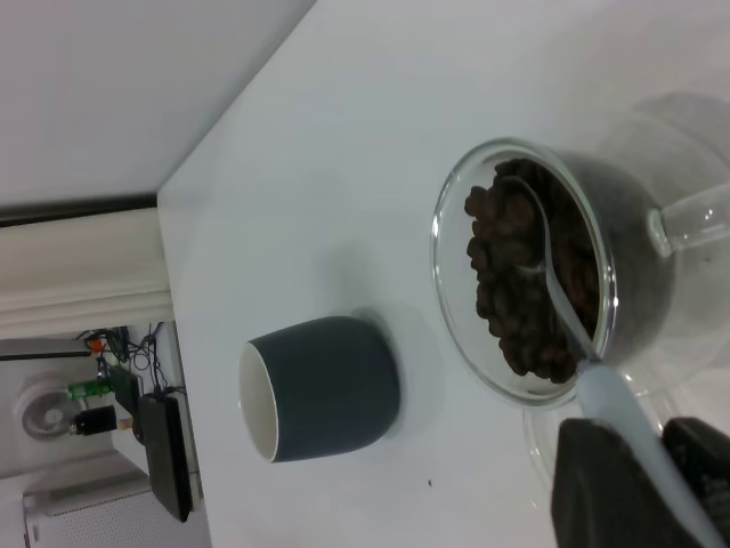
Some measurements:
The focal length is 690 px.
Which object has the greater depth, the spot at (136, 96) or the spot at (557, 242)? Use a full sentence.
Out of the spot at (136, 96) and the spot at (557, 242), the one further from the camera is the spot at (136, 96).
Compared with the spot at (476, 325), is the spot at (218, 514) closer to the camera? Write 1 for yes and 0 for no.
0
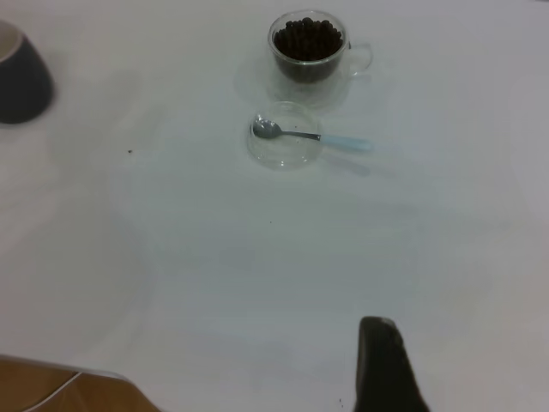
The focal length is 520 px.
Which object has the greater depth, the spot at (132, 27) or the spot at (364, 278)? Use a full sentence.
Out of the spot at (132, 27) and the spot at (364, 278), the one further from the camera is the spot at (132, 27).
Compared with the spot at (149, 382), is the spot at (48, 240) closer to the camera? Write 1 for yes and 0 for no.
0
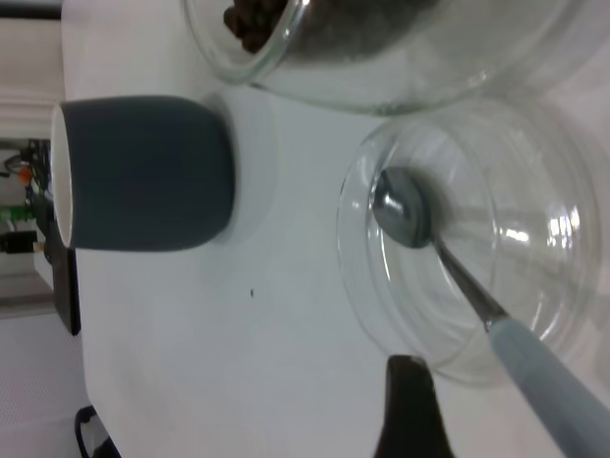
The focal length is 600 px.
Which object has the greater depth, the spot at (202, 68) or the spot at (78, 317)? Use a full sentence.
Out of the spot at (202, 68) and the spot at (78, 317), the one further from the camera is the spot at (78, 317).
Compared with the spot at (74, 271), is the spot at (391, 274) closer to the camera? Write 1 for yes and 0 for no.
1
